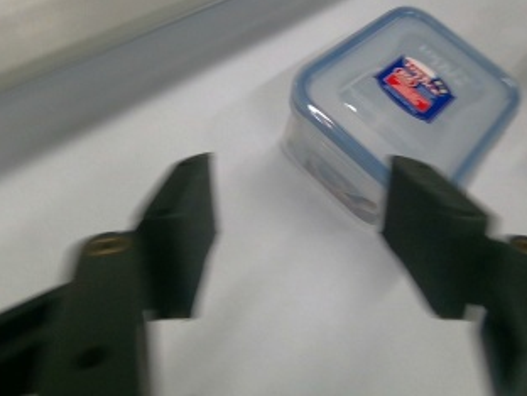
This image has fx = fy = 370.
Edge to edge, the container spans 89 mm.
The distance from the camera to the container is 180 mm.
